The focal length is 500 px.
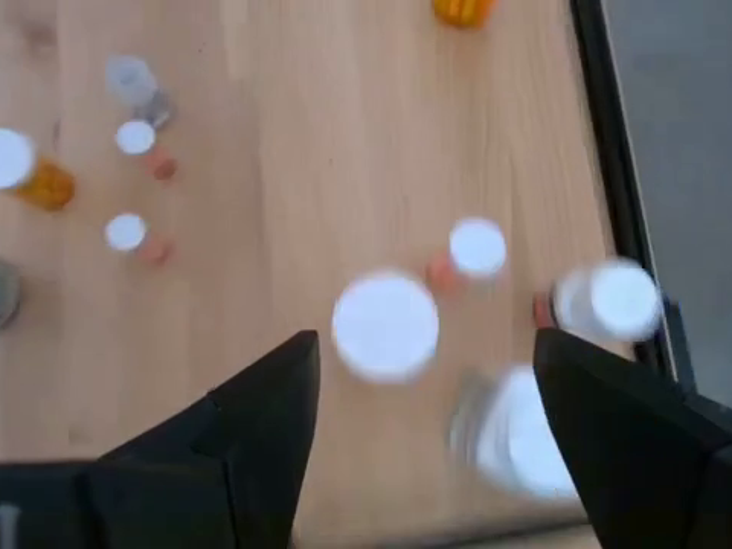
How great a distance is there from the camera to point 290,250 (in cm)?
27.1

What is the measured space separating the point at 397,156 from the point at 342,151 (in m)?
0.031

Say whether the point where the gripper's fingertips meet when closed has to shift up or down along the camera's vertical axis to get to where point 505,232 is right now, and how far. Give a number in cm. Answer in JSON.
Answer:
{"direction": "up", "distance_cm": 4.3}

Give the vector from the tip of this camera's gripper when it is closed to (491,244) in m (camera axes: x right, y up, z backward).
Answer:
(0.042, 0.032, -0.112)

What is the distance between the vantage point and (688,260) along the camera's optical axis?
1219 mm

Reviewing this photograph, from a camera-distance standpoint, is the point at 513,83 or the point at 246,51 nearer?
the point at 513,83

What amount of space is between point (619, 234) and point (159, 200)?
0.402 metres

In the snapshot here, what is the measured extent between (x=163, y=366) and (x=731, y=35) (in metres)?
1.684

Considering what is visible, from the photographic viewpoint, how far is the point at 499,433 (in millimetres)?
196

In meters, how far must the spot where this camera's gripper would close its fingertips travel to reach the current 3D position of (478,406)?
0.145

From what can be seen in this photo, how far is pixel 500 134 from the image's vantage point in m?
0.288

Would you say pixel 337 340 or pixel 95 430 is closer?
pixel 337 340

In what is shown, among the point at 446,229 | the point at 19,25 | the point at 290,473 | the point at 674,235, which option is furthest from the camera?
the point at 674,235

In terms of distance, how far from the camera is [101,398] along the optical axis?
0.392m

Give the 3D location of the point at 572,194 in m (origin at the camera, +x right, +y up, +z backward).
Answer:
(0.122, 0.047, -0.287)

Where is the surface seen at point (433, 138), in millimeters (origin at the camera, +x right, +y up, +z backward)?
(39, 79, -285)

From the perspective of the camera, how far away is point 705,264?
4.006ft

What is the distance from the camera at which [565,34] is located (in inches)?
11.91

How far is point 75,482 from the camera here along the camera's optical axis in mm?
35

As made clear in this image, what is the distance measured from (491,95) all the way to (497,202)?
2.59 inches

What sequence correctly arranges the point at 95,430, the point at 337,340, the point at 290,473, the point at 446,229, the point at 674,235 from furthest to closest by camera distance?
the point at 674,235 → the point at 95,430 → the point at 446,229 → the point at 337,340 → the point at 290,473

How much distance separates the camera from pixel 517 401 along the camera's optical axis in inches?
7.68

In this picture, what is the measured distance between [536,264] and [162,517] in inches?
10.37

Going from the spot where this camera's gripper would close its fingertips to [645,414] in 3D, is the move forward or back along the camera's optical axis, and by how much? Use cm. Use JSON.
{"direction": "back", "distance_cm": 3.9}

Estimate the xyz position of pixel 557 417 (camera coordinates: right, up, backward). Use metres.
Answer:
(0.037, -0.028, -0.095)

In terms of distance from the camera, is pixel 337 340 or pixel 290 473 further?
pixel 337 340

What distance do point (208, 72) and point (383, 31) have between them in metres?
0.211
